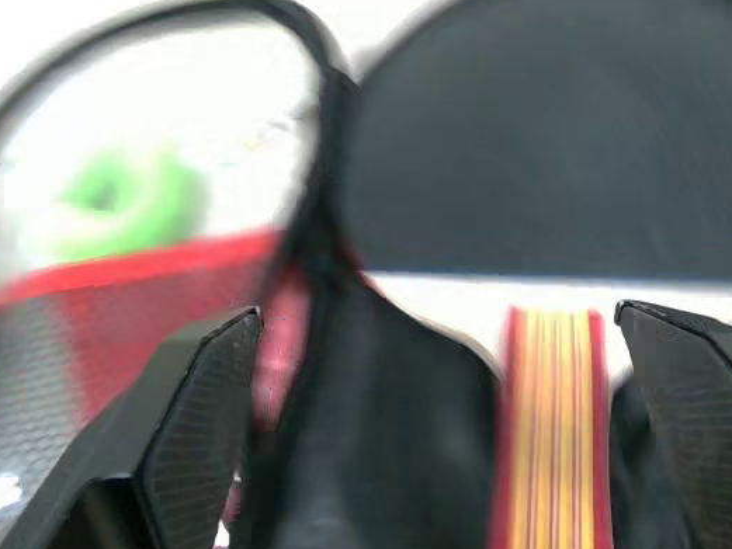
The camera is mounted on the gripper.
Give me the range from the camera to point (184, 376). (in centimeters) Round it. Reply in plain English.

From the viewpoint of this photo, point (184, 376) is 7 cm away.

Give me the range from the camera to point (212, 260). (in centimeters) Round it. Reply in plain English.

From the viewpoint of this photo, point (212, 260) is 19 cm away.

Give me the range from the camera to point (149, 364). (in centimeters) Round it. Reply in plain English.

From the viewpoint of this photo, point (149, 364) is 8 cm away.

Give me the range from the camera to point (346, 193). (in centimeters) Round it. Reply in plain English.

From the viewpoint of this photo, point (346, 193) is 20 cm away.

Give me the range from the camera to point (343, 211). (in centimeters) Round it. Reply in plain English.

From the viewpoint of this photo, point (343, 211) is 20 cm away.

